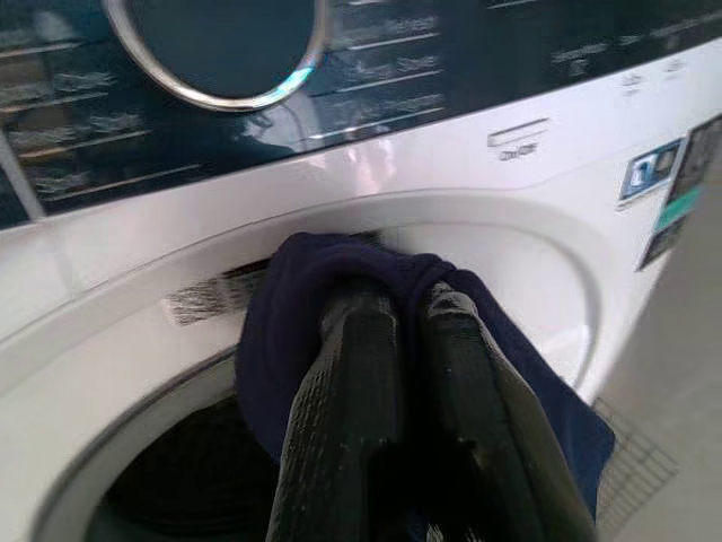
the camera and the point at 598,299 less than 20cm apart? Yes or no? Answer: No.
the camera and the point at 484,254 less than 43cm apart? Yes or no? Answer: Yes.
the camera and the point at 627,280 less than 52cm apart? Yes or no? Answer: Yes.
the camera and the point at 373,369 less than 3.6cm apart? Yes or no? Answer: No.
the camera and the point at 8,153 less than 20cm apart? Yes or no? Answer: Yes.
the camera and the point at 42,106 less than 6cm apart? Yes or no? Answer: No.
